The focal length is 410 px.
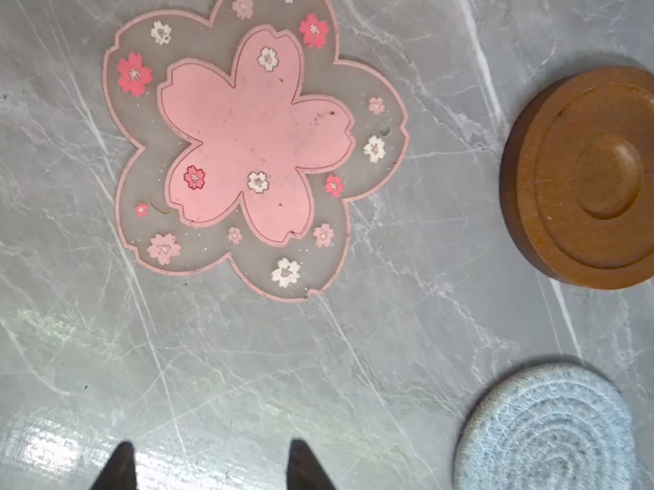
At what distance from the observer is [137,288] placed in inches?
7.50

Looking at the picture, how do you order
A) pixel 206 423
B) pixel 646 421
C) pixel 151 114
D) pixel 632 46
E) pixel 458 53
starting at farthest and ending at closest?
pixel 646 421
pixel 632 46
pixel 458 53
pixel 206 423
pixel 151 114

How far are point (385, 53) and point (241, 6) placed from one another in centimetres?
7.8

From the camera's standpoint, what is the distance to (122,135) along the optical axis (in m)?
0.18

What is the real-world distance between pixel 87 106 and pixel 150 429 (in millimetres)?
154

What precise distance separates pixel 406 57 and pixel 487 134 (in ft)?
0.19

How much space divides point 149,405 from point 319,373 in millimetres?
90

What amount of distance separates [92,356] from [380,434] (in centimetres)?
15.8

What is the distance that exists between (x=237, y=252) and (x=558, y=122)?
17.7cm

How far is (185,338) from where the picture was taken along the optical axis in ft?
0.66

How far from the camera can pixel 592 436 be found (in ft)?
0.93

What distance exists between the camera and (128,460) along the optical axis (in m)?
0.08

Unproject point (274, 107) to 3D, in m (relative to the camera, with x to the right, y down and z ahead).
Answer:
(-0.028, -0.064, 0.206)

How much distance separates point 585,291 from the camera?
0.921 feet

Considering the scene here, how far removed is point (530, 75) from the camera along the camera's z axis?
257 millimetres

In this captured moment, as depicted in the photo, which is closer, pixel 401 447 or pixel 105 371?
pixel 105 371

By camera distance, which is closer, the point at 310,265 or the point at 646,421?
the point at 310,265

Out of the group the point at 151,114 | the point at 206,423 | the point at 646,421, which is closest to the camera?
the point at 151,114

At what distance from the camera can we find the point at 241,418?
21.5cm

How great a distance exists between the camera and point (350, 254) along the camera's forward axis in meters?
0.23

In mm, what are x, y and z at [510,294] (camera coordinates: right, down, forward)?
(93, 25, 263)

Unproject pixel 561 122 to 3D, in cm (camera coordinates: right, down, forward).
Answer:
(11.4, -6.0, 25.4)

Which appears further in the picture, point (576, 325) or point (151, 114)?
point (576, 325)
